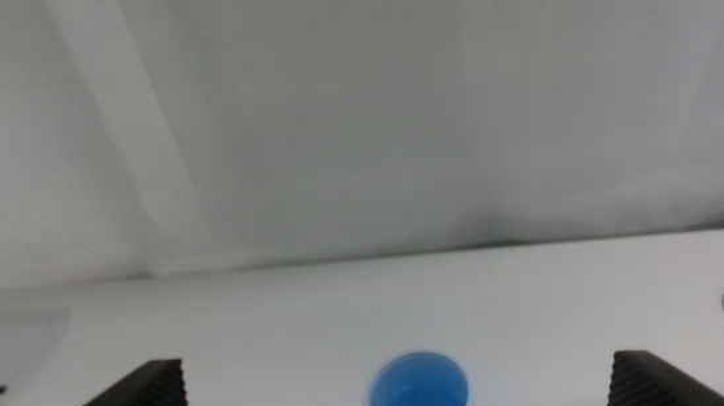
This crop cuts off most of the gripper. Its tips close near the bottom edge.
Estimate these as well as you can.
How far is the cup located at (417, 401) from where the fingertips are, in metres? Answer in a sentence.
Measured from the fingertips, the cup located at (417, 401) is 0.332 m away.
